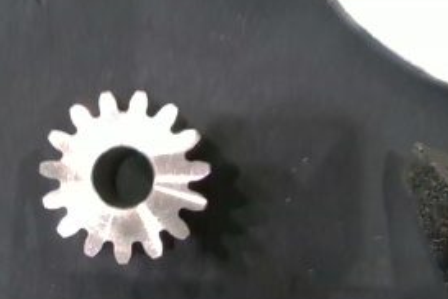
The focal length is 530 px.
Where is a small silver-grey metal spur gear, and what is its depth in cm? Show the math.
Pixel: (118, 133)
Opposite edges: (50, 178), (202, 178)
Apparent span = 202 − 50 = 152 px
Physical span ≈ 3.8 cm
Distance = focal length × physical span / apparent span = 530 × 3.8 / 152 = 13.2 cm
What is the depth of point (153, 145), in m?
0.130
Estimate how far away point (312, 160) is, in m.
0.151
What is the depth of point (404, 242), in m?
0.148
